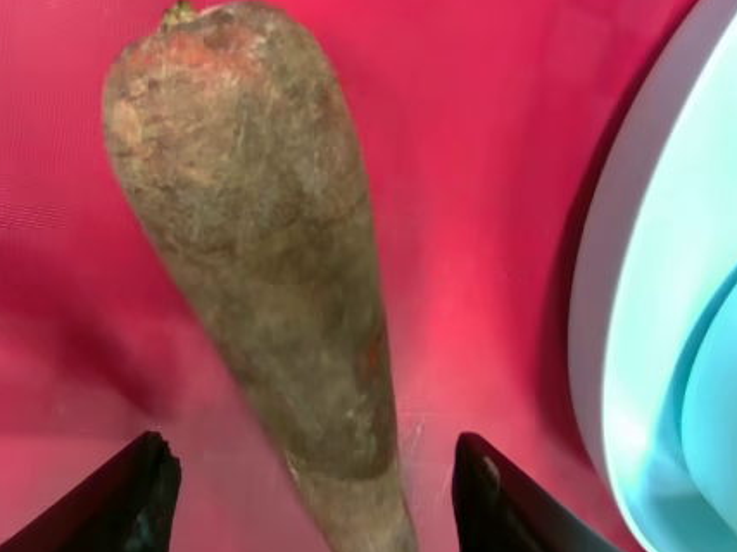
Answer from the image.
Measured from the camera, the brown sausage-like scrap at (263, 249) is 0.080 metres away.
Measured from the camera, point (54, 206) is 0.086 metres away.
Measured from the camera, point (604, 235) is 0.112 metres away.
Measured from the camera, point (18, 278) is 0.087 metres away.
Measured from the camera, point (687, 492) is 0.165 metres away.
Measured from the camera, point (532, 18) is 0.109 metres away.
